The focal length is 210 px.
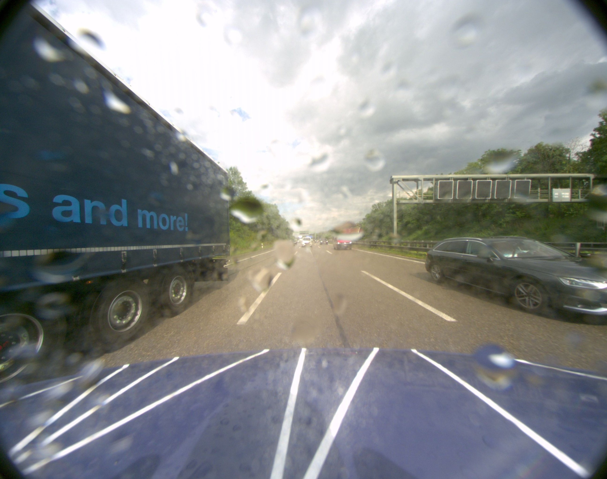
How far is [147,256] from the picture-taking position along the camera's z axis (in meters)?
3.60

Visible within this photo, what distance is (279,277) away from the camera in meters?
9.22

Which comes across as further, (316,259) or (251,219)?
(251,219)

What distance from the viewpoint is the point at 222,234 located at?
677cm

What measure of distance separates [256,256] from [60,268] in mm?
19288

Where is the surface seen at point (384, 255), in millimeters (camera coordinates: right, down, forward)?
(6910, 1163, 18428)

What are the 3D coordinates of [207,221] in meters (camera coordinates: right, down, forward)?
(-2.63, -0.55, 5.74)

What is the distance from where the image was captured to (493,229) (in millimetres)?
39867

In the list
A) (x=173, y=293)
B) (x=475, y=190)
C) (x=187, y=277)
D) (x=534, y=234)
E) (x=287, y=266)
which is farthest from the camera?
(x=534, y=234)

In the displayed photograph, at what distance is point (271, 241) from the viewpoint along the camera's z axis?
68105 millimetres

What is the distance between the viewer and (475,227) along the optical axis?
4431 cm

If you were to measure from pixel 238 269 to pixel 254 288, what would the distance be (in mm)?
5202

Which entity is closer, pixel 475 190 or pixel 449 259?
pixel 449 259

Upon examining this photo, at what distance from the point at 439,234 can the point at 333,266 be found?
176ft

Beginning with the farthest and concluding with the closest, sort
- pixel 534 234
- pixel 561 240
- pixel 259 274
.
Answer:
pixel 534 234 → pixel 561 240 → pixel 259 274

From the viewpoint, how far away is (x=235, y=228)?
4121 centimetres

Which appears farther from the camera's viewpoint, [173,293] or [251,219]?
[251,219]

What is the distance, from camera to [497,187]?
2128 centimetres

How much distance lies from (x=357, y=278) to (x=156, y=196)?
7.14 m

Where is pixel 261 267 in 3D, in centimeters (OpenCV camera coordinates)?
(-265, 159, 1325)

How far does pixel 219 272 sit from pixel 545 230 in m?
46.1

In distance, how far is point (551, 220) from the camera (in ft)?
103

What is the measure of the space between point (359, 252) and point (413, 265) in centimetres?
1425
